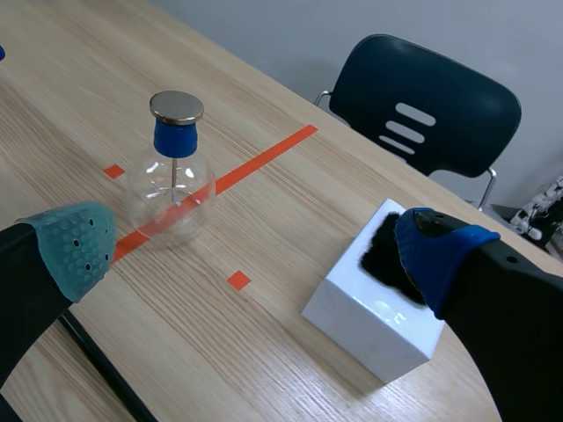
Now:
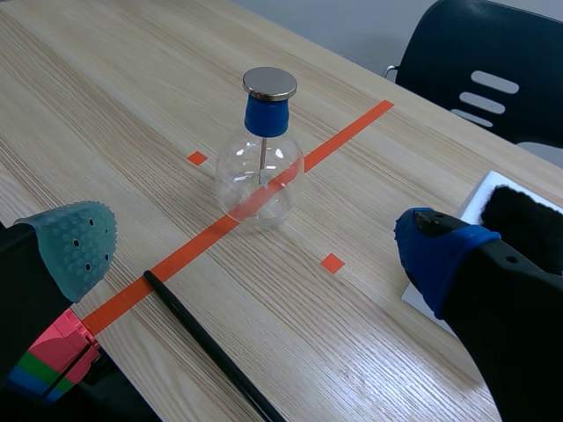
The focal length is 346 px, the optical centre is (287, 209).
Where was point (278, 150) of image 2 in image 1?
[188, 170]
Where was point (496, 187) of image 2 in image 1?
[389, 214]
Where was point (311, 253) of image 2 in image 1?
[219, 270]
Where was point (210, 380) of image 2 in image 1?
[99, 397]
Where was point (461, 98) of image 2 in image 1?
[387, 126]
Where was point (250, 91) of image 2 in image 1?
[156, 115]
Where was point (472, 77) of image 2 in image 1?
[397, 108]
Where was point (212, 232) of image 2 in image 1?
[120, 247]
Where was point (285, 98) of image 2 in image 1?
[192, 123]
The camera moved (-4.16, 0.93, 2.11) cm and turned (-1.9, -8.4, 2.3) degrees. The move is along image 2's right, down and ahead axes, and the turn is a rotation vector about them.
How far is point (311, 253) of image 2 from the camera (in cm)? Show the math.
In image 1: (219, 270)
Lens distortion: small
Without the rotation = (219, 270) rotated by (1.9, 8.4, -2.3) degrees = (273, 259)
Parallax in x = 273 - 311 = -38 px
Pixels from centre = 273 - 287 = -14 px
Depth = (focal length × move right - pixels from centre × move ahead) / parallax = (346 × (-4.16) - (-14) × 2.11) / (-38) = (-1439.36 - (-29.54)) / (-38) = -1409.82 / (-38) = 37.1 cm
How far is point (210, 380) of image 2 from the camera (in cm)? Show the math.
In image 1: (99, 397)
Lens distortion: small
Without the rotation = (99, 397) rotated by (1.9, 8.4, -2.3) degrees = (169, 377)
Parallax in x = 169 - 210 = -41 px
Pixels from centre = 169 - 287 = -118 px
Depth = (focal length × move right - pixels from centre × move ahead) / parallax = (346 × (-4.16) - (-118) × 2.11) / (-41) = (-1439.36 - (-248.98)) / (-41) = -1190.38 / (-41) = 29.0 cm
